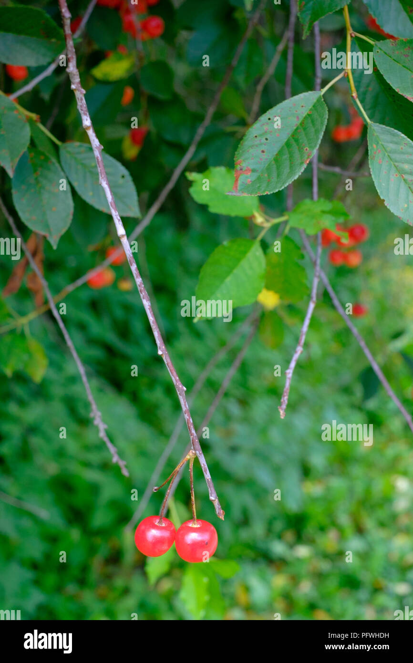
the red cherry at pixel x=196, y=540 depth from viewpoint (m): 0.36
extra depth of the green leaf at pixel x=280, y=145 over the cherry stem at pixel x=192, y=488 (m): 0.05
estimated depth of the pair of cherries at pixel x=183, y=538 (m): 0.36
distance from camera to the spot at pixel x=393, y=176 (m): 0.37
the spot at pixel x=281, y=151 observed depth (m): 0.37
